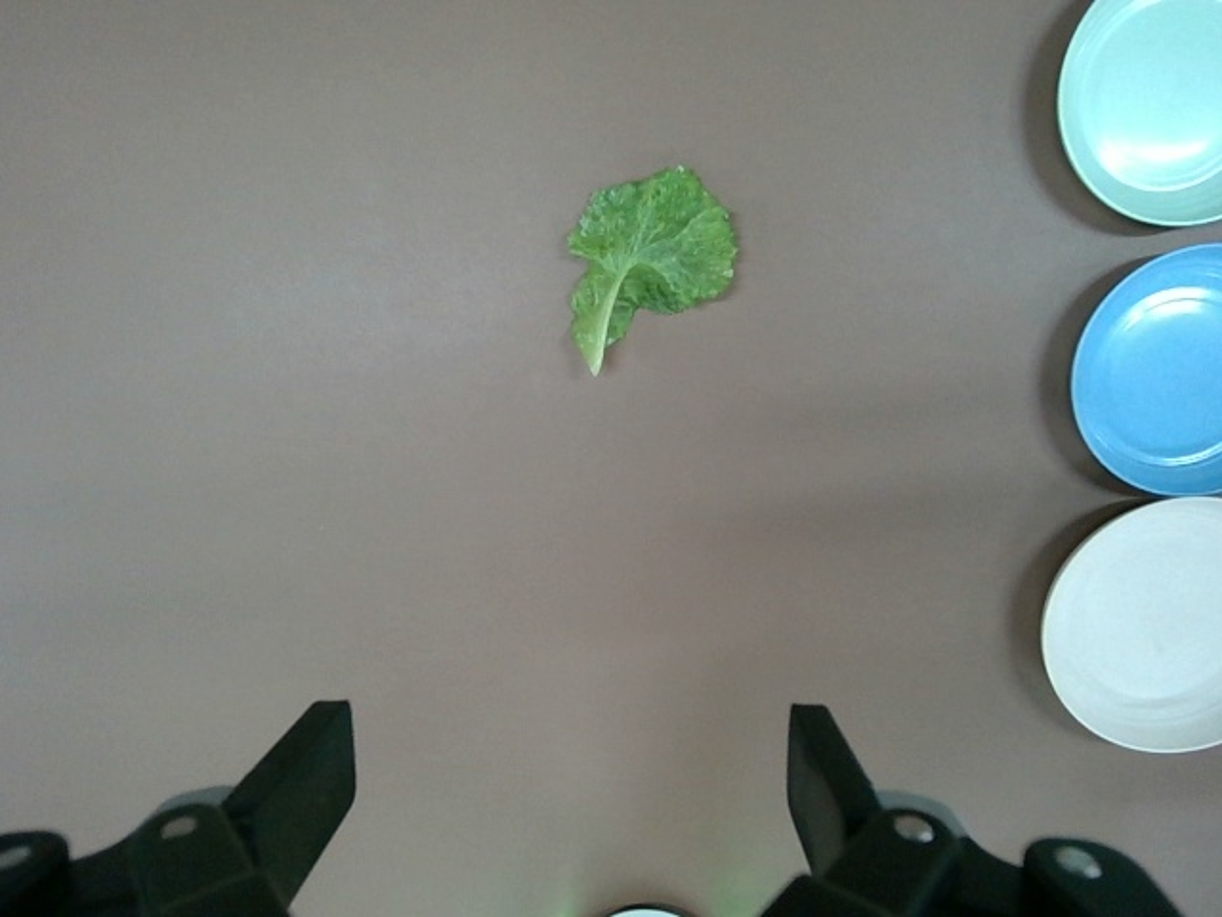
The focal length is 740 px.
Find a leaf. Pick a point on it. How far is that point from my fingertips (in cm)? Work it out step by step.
Where the fingertips would meet: pixel (570, 746), depth ~ 16.4 cm
Leaf: pixel (655, 239), depth ~ 58.3 cm
Forward = object depth - fingertip depth = 58.3 - 16.4 = 41.9 cm
Right of the fingertips ~ 4.1 cm
Down from the fingertips ~ -24.1 cm
Total distance = sqrt(forward**2 + right**2 + down**2) = sqrt(41.9**2 + 4.1**2 + (-24.1)**2) = 48.5 cm
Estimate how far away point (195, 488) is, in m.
0.64
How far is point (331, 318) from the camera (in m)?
0.61
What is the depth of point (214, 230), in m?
0.60
